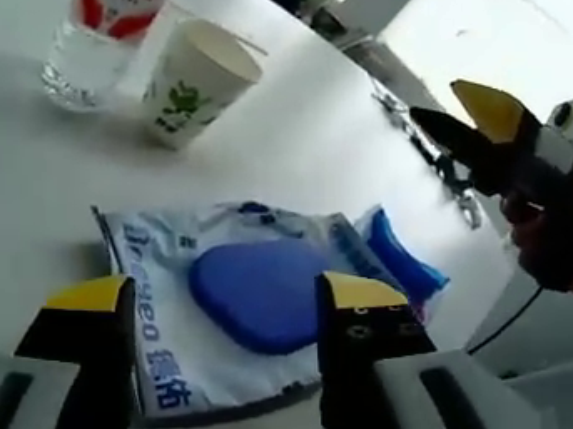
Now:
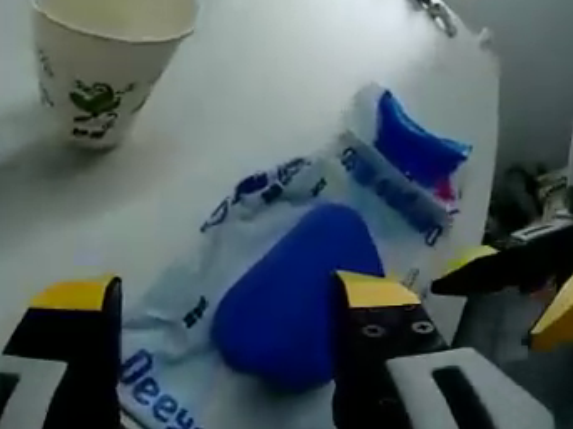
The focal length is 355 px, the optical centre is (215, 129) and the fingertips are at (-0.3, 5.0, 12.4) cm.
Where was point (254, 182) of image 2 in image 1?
[257, 207]
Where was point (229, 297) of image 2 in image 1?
[213, 252]
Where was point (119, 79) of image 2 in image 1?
[205, 91]
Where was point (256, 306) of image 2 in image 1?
[231, 269]
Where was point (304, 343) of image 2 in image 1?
[262, 317]
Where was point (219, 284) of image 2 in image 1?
[209, 241]
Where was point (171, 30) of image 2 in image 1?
[248, 75]
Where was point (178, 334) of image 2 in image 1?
[171, 244]
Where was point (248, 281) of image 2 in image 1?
[230, 249]
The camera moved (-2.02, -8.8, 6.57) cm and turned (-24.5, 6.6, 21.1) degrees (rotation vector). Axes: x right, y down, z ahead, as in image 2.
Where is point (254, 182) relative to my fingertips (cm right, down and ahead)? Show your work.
In image 1: (257, 207)
Lens distortion: small
With the camera's turn undone = (257, 207) rotated by (24.5, -6.6, -21.1) degrees = (213, 43)
Shift in y = 43 - 182 = -139 px
Pixels from centre = 43 - 129 = -86 px
Depth = (focal length * move down - pixels from centre * move ahead) / shift = (355 * (-8.8) - (-86) * 6.57) / (-139) = (-3124 - (-565.02)) / (-139) = -2558.98 / (-139) = 18.4 cm
Right of the camera = (x - centre x) * depth / focal length = (254 - 215) * 18.4 / 355 = 2.0 cm
Down from the camera = (y - centre y) * depth / focal length = (182 - 129) * 18.4 / 355 = 2.7 cm
From the fingertips = (right, down, depth) - fingertips = (2.0, 2.7, 18.4) - (-0.3, 5.0, 12.4) = (2.3, -2.3, 6.0) cm
Would closing now pinch that exact spot? no
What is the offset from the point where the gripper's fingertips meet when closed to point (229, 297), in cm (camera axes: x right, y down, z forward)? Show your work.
In image 1: (213, 252)
Lens distortion: significant, but it mostly cancels in the depth
With the camera's turn undone = (213, 252) rotated by (24.5, -6.6, -21.1) degrees = (189, 99)
Shift in y = 99 - 297 = -198 px
Pixels from centre = 99 - 129 = -30 px
Depth = (focal length * move down - pixels from centre * move ahead) / shift = (355 * (-8.8) - (-30) * 6.57) / (-198) = (-3124 - (-197.1)) / (-198) = -2926.9 / (-198) = 14.8 cm
Right of the camera ≈ 0.6 cm
Down from the camera ≈ 7.7 cm
From the fingertips = (right, down, depth) - fingertips = (0.6, 7.7, 14.8) - (-0.3, 5.0, 12.4) = (0.9, 2.7, 2.4) cm
Would closing now pinch that exact spot? no
